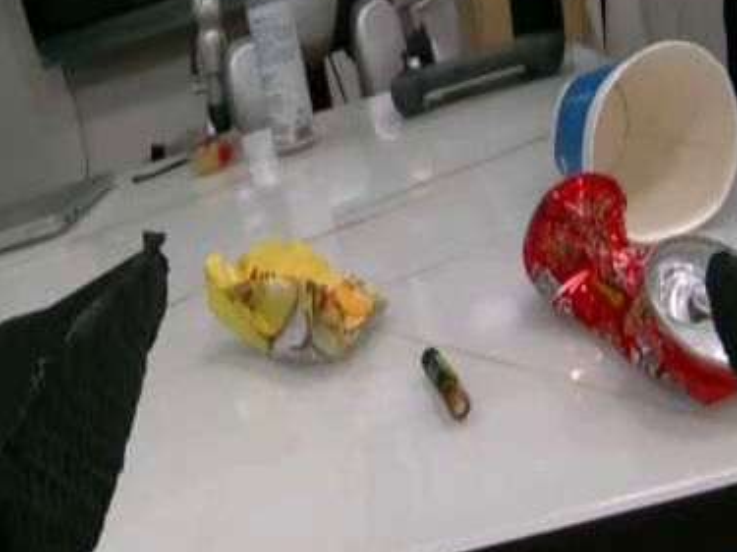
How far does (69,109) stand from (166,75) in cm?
40.6

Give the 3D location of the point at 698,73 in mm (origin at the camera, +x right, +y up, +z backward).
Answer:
(176, 81, -339)

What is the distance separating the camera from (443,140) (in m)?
0.627

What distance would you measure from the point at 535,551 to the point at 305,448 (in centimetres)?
10.8

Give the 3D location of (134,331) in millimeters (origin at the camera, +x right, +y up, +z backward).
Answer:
(-38, -7, -103)

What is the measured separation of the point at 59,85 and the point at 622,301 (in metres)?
2.616

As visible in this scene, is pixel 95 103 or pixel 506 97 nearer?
pixel 506 97

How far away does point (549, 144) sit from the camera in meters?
0.535

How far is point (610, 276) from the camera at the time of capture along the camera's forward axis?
0.937ft

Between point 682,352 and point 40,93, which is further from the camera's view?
point 40,93

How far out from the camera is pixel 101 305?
94mm

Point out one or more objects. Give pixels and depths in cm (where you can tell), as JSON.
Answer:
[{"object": "yellow wrapper", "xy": [285, 305], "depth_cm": 33.8}, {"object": "tipped blue paper cup", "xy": [663, 128], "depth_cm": 34.6}, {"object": "small dark stick", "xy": [445, 382], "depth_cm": 27.8}, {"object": "crushed red can", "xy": [620, 285]}]

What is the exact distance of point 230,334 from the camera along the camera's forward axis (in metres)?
0.399

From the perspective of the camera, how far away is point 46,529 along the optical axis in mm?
79

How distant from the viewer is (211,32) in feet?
3.573

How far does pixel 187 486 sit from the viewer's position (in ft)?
0.940

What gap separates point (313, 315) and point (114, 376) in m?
0.232
